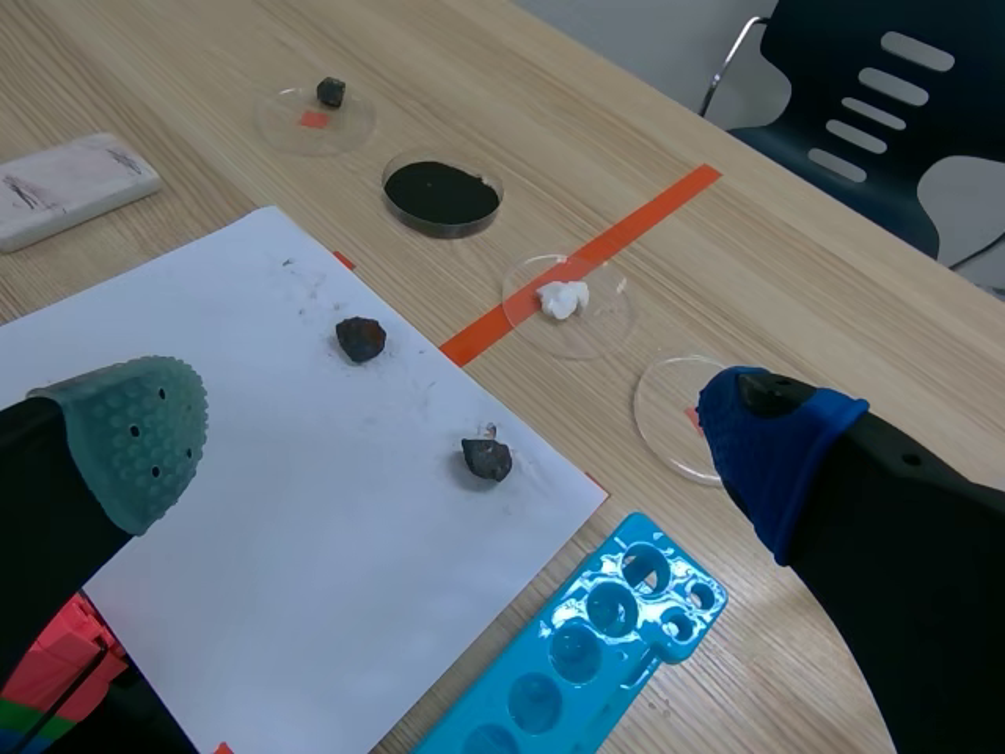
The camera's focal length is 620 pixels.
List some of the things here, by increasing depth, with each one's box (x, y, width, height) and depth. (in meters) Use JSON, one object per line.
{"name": "white paper sheet", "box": [0, 207, 605, 547], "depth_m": 0.310}
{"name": "dark rock", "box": [462, 438, 50, 44], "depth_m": 0.320}
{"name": "dark rock", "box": [336, 317, 50, 46], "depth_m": 0.353}
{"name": "white eraser block", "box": [0, 134, 162, 119], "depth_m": 0.375}
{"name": "clear petri dish", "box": [634, 355, 90, 130], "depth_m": 0.387}
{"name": "clear petri dish", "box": [502, 254, 134, 106], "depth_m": 0.408}
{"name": "petri dish with black powder", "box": [382, 149, 122, 90], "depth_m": 0.453}
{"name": "clear petri dish", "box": [256, 85, 119, 71], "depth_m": 0.477}
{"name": "dark rock", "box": [316, 77, 29, 31], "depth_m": 0.489}
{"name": "black plastic chair", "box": [699, 0, 306, 258], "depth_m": 0.992}

